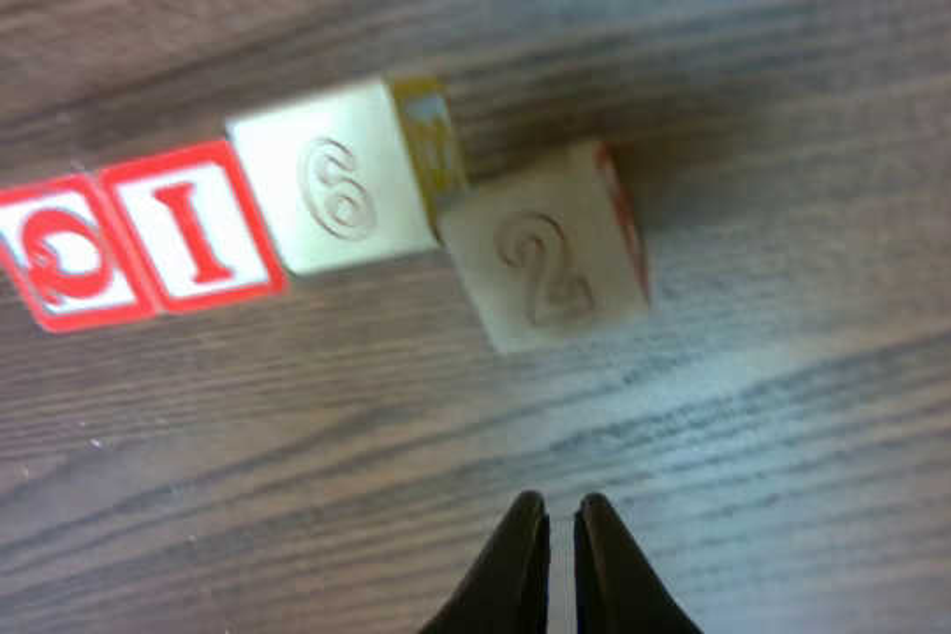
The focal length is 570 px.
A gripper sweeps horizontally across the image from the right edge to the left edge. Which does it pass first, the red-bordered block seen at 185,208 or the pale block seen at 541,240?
the pale block

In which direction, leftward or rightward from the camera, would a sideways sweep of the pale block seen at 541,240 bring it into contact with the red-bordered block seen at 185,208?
leftward

